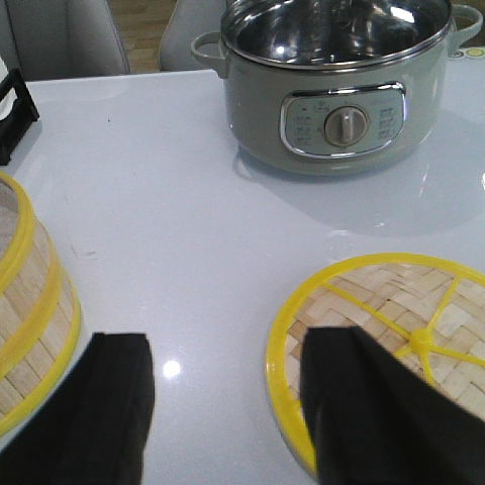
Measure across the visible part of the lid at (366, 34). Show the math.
Real span ≈ 21.9 cm
Opposite edges: (222, 34), (444, 34)
Span in pixels = 444 − 222 = 222 px
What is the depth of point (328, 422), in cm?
8.4
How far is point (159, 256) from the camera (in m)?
0.513
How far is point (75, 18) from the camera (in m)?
0.865
